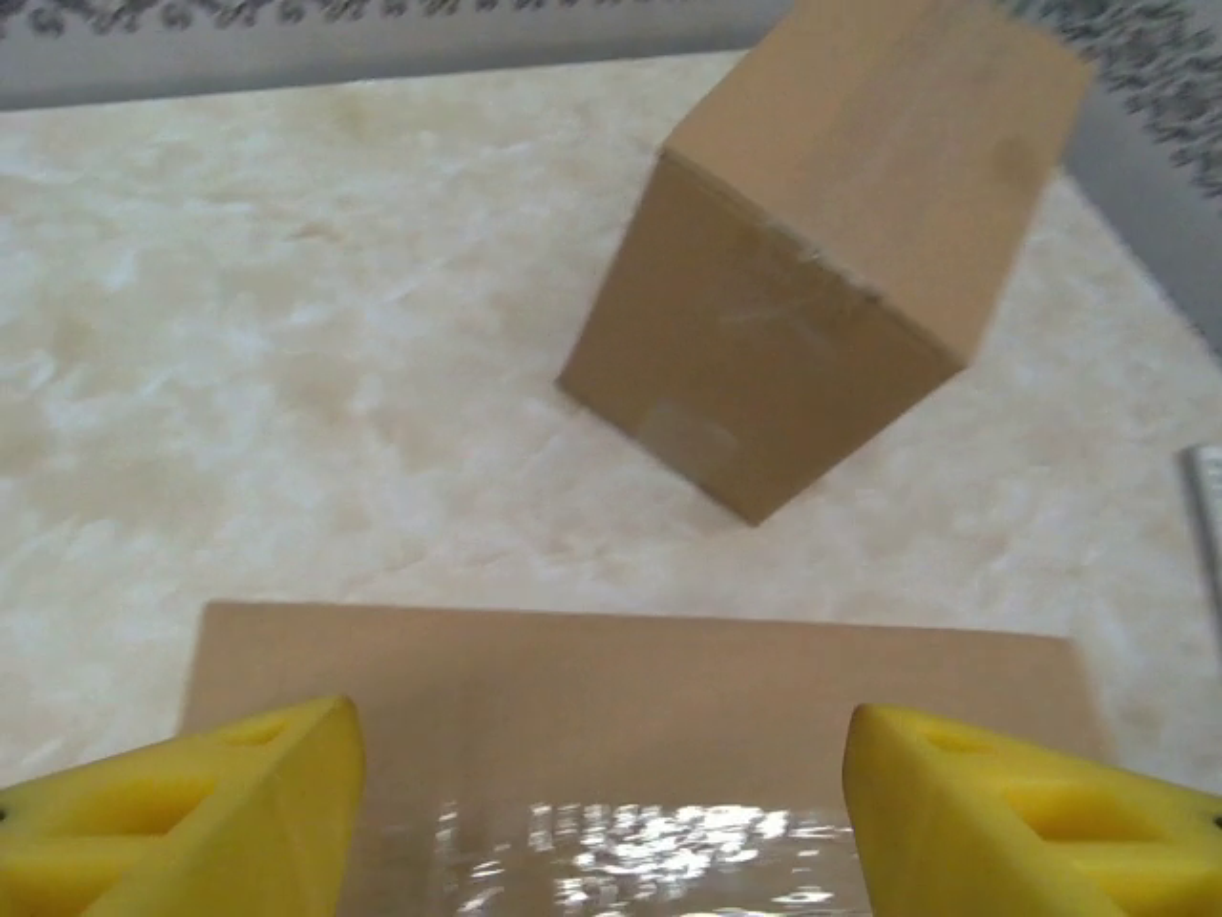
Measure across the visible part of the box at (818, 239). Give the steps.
True size ≈ 13.1 cm
Edges: (656, 167), (989, 315)
Size in pixels = sqrt((989 - 656)^2 + (315 - 167)^2) = 364 px
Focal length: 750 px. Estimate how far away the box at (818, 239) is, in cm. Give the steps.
Distance = focal length * true size / size in pixels = 750 * 13.1 / 364 = 27.0 cm
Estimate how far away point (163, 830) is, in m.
0.072
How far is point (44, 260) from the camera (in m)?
0.366
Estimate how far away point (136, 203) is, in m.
0.393
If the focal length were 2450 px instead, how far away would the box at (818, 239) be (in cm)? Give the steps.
Distance = focal length * true size / size in pixels = 2450 * 13.1 / 364 = 88.2 cm
